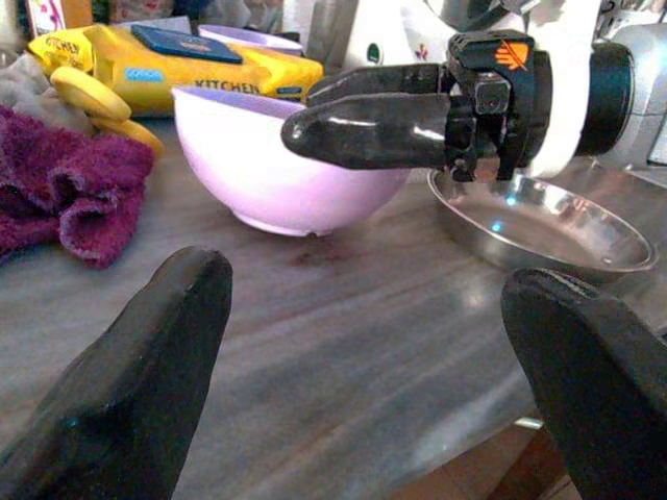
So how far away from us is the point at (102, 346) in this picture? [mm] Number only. 63
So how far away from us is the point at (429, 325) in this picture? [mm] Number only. 206
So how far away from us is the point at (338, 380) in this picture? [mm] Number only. 165
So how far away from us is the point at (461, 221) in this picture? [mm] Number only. 260
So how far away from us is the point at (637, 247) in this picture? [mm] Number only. 279
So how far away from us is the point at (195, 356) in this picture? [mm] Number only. 78
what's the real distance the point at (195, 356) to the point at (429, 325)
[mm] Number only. 147
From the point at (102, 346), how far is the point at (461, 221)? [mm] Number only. 229
